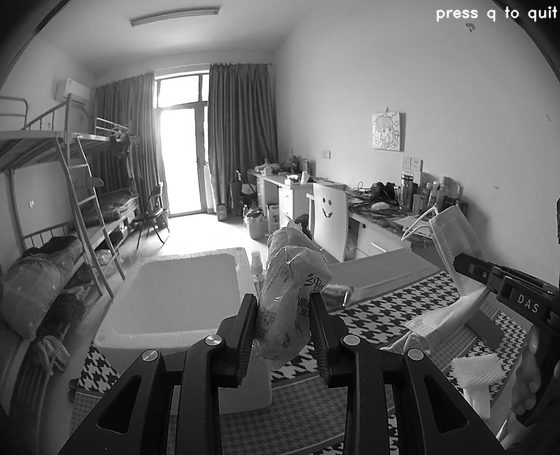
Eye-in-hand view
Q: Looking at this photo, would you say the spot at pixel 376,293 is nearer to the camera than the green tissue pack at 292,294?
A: No.
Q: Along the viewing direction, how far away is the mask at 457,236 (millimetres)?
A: 148
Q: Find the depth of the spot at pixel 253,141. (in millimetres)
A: 3355
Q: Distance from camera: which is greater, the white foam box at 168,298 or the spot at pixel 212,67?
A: spot at pixel 212,67
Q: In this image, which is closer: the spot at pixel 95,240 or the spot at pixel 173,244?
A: spot at pixel 95,240
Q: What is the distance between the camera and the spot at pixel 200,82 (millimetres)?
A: 2735
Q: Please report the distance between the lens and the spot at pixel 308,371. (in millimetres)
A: 280
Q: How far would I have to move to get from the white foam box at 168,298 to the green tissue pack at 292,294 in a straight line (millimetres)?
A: 261
